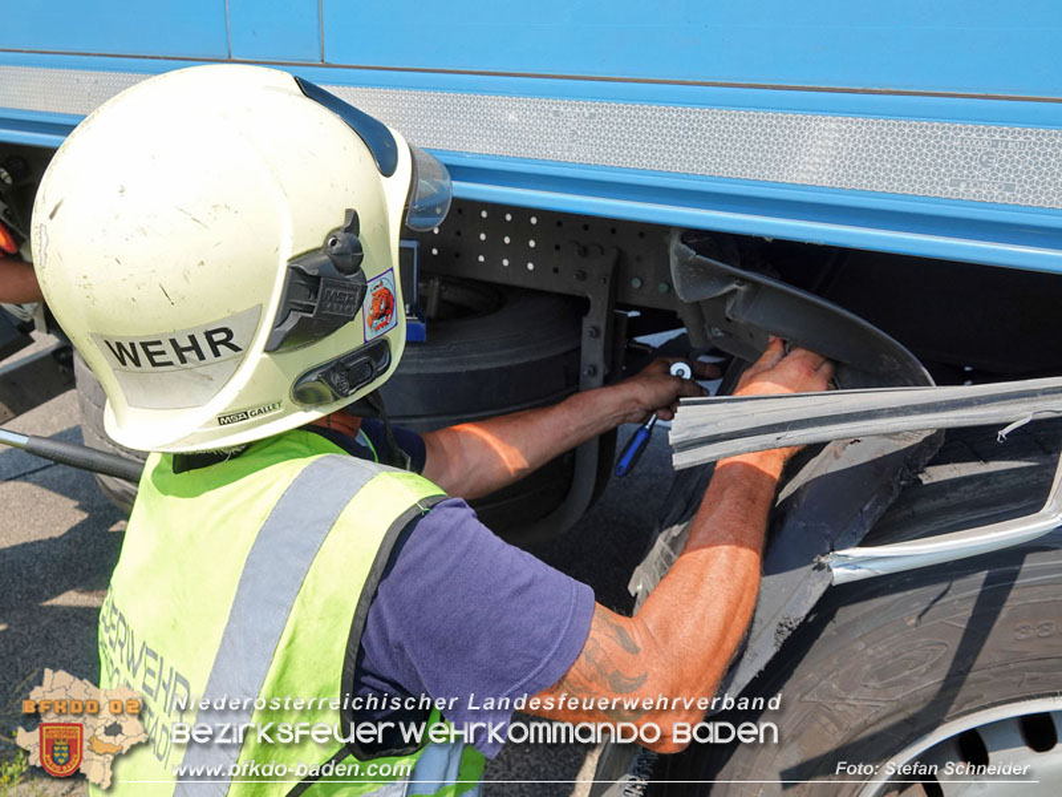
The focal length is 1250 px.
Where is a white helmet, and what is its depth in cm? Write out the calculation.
Position in the image: (230, 253)
Edge pixels: (75, 344), (417, 149)
Apparent size = √((417 − 75)² + (344 − 149)²) = 394 px
Actual size ≈ 29.1 cm
Depth = focal length × actual size / apparent size = 1250 × 29.1 / 394 = 92.3 cm
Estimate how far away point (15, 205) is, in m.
1.51
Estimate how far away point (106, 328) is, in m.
0.91
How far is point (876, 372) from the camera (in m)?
1.06
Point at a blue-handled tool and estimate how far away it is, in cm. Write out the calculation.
Position in the image: (645, 431)
Edge pixels: (619, 476), (686, 363)
Apparent size = √((686 − 619)² + (476 − 363)²) = 131 px
Actual size ≈ 13.9 cm
Depth = focal length × actual size / apparent size = 1250 × 13.9 / 131 = 132.6 cm
